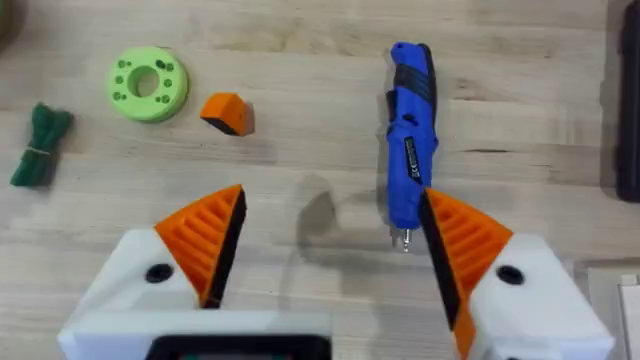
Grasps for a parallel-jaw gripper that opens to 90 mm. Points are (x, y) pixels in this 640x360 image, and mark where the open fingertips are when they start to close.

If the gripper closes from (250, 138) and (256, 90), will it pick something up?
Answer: No

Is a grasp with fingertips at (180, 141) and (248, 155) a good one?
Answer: No

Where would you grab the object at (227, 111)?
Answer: [[188, 107], [256, 122]]

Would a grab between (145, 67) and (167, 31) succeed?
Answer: No

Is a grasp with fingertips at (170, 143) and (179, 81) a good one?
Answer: No

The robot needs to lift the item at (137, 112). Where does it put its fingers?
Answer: [[152, 85], [177, 49]]

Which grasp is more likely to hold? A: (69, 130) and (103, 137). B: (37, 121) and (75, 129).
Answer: B

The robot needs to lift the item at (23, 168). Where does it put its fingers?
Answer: [[24, 139], [72, 154]]

